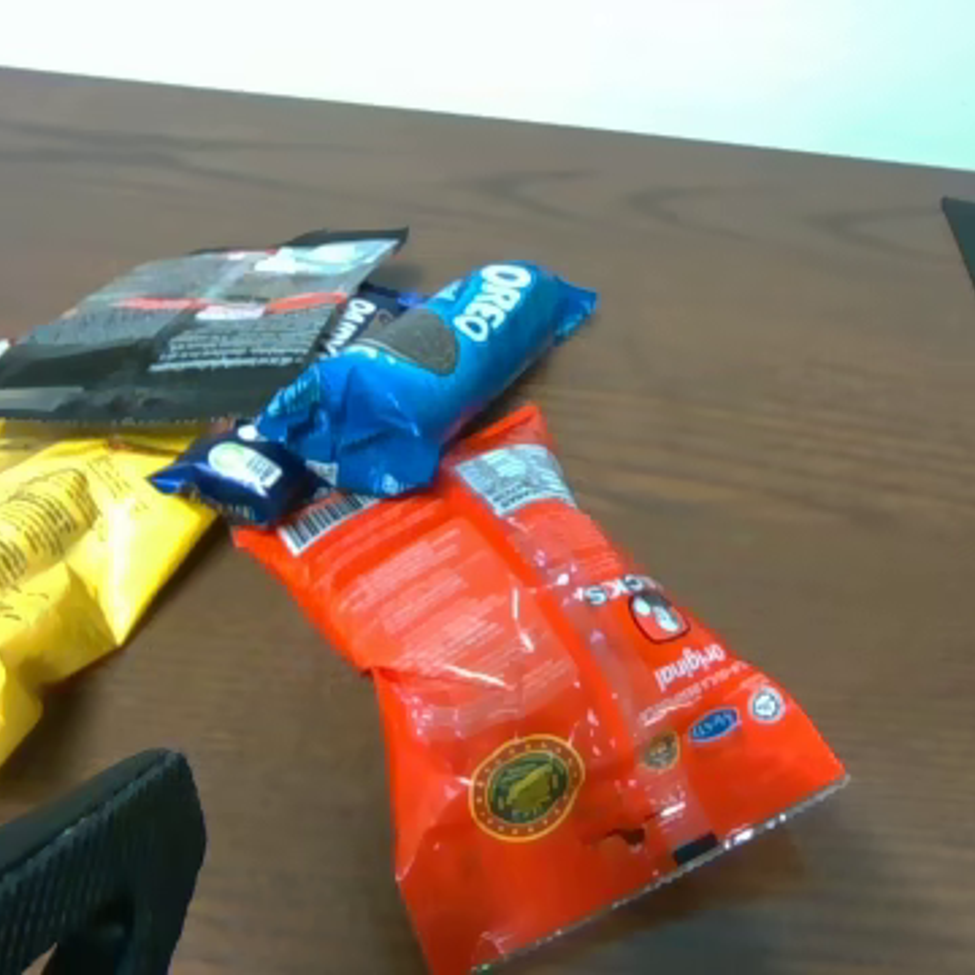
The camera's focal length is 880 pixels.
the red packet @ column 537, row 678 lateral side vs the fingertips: left
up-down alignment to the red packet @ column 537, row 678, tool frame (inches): down by 3
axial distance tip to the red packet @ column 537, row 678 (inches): 4
